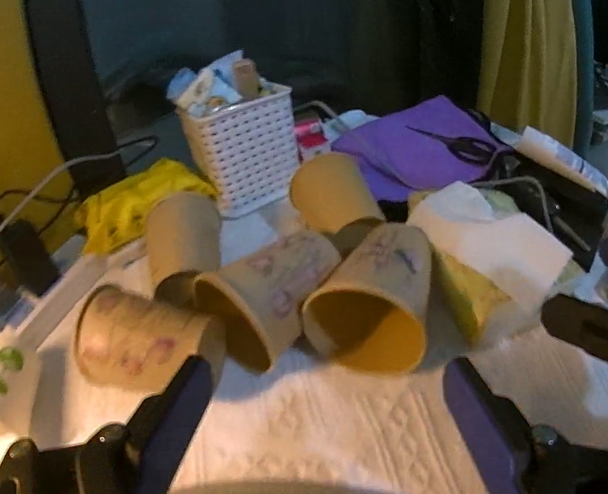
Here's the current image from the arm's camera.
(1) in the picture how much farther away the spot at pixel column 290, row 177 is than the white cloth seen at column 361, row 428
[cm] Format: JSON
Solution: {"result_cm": 19.6}
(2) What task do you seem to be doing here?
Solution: Picking up or sorting paper cups
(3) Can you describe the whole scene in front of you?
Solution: Several brown paper cups, some with purplish printed patterns, are lying in a group on a white textured cloth, with my gripper's dark fingers at the bottom edge. Behind them are a white woven-look basket full of small items, a crumpled yellow item, and purple material with scissors on it. Cables and other clutter sit around the sides.
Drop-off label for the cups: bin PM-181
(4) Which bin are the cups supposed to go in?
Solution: Bin PM-181
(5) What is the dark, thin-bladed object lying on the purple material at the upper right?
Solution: It is a pair of scissors.
